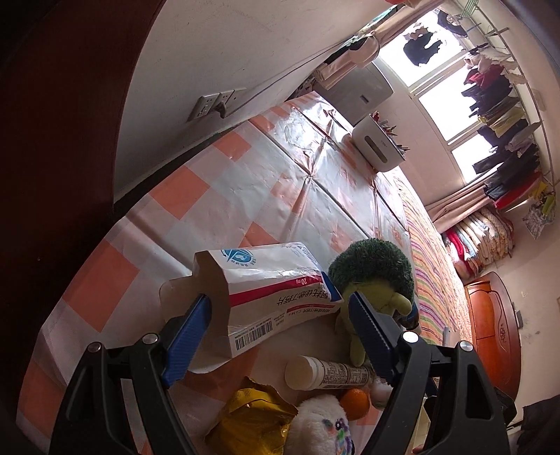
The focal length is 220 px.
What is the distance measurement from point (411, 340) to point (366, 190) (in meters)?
0.509

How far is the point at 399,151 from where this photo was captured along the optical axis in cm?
59.6

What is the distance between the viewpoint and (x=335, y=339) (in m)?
0.219

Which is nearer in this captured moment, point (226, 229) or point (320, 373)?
point (320, 373)

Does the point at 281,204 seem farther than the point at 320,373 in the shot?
Yes

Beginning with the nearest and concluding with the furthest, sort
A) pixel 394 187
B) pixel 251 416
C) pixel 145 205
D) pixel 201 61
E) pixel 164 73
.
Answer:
pixel 251 416
pixel 145 205
pixel 164 73
pixel 201 61
pixel 394 187

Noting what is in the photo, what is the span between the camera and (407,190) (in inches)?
40.99

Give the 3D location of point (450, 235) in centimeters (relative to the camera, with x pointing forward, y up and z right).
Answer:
(218.4, 2.9, 225.6)

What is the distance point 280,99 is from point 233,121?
20.13 inches

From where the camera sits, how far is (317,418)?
0.375 feet

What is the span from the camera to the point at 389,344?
0.228ft

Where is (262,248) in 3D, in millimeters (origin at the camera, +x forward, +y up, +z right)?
(162, -8, -13)

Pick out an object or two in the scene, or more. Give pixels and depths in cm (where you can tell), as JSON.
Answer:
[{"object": "opened white medicine carton", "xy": [270, 297], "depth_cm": 13.6}, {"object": "green broccoli plush", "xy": [370, 276], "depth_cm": 20.0}, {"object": "yellow wrapper", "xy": [252, 416], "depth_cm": 9.4}, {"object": "orange", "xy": [354, 402], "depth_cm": 14.9}, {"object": "white tube", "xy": [325, 371], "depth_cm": 15.4}, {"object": "white furry toy", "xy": [318, 423]}]

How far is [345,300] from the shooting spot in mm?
207

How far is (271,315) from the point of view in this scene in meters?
0.150

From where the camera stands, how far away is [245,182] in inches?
9.41

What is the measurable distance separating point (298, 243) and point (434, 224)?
292.6 centimetres

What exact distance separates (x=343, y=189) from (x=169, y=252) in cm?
35.2
